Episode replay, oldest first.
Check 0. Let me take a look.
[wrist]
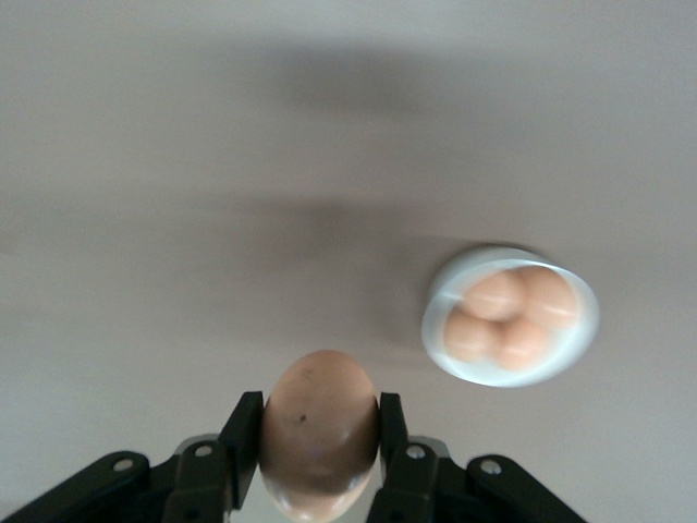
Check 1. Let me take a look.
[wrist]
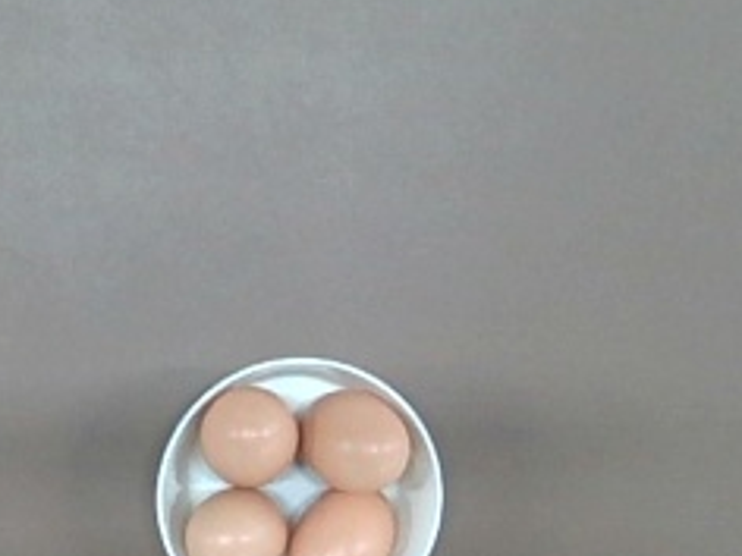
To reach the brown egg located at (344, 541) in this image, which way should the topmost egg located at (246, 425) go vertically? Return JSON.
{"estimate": "down"}

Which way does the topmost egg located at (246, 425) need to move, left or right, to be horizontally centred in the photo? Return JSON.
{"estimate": "right"}

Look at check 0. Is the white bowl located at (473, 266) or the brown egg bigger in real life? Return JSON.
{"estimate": "white bowl"}

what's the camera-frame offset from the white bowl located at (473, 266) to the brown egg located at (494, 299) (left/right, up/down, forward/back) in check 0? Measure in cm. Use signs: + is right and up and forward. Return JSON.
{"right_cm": 1.0, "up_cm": -2.3, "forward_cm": -1.8}

